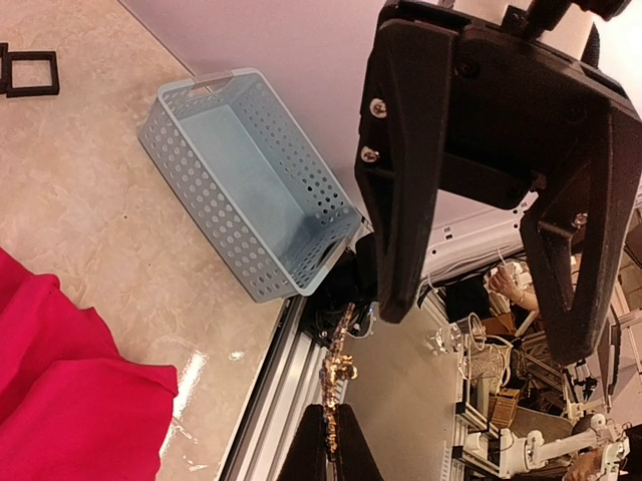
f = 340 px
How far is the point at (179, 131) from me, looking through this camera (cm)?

34.8 centimeters.

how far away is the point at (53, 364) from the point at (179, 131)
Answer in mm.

267 millimeters.

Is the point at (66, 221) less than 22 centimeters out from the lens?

No.

